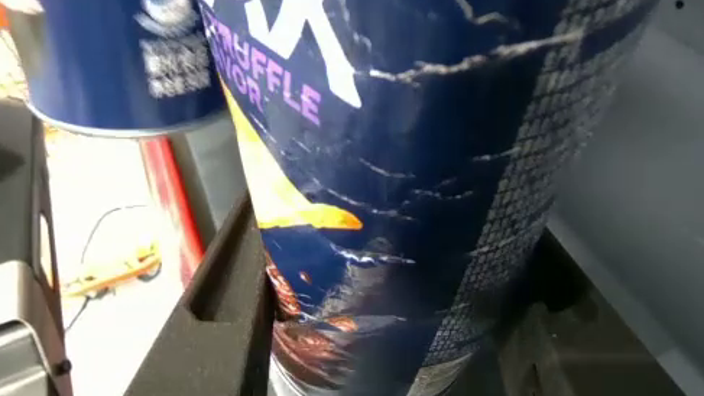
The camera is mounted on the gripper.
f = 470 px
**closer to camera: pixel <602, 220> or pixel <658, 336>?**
pixel <658, 336>

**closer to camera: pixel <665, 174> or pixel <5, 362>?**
pixel <665, 174>

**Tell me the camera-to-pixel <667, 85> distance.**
263 mm

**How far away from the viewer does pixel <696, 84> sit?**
261 mm

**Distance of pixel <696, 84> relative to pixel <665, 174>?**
73 mm

